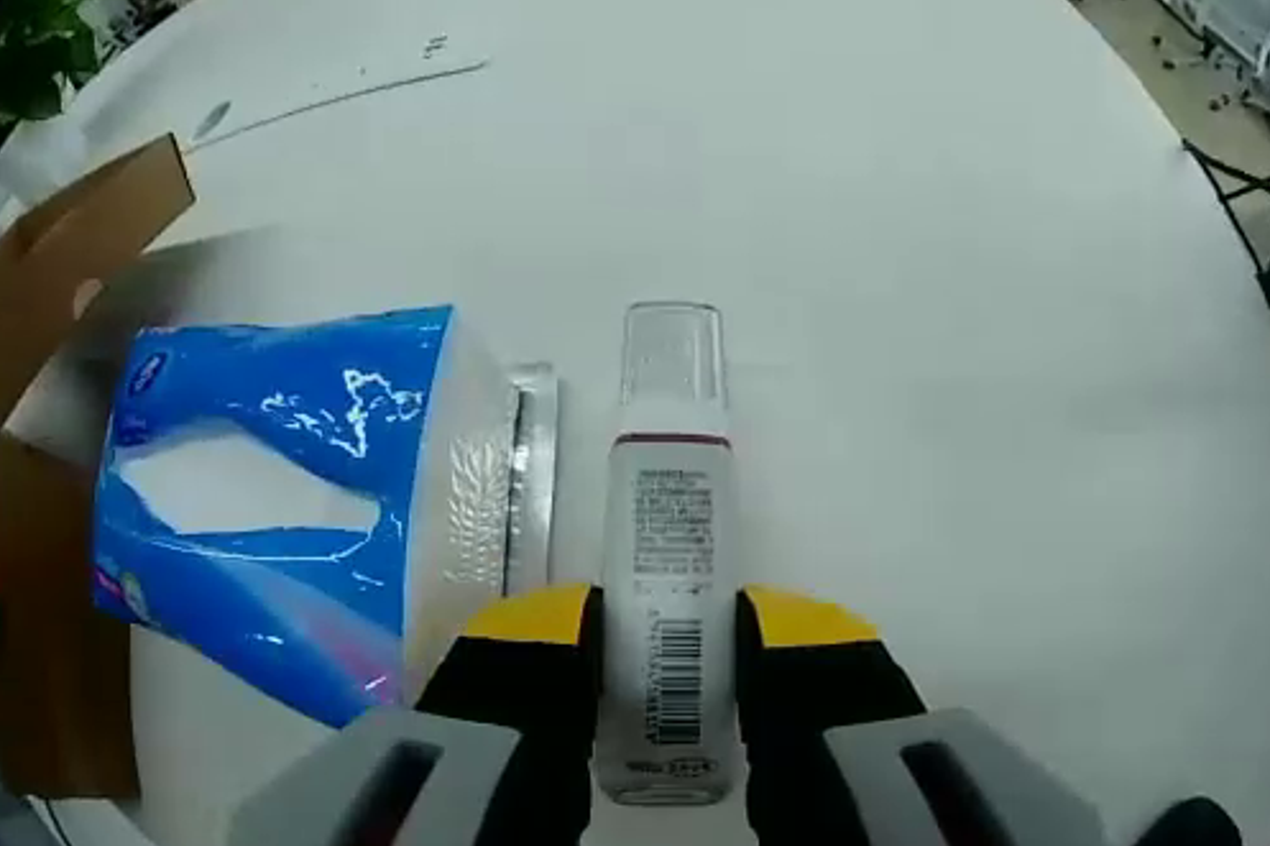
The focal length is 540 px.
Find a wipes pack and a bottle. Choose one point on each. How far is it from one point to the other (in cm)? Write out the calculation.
Wipes pack: pixel (300, 497), depth ≈ 9.1 cm
Bottle: pixel (665, 747), depth ≈ 8.7 cm
Difference across the image ≈ 9.0 cm
Depth difference = 9.1 − 8.7 = 0.4 cm
Total distance = √(difference across the image² + depth difference²) = √(9.0² + 0.4²) = 9.0 cm
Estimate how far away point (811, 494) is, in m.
0.14
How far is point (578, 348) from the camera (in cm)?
16.6
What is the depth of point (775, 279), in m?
0.17
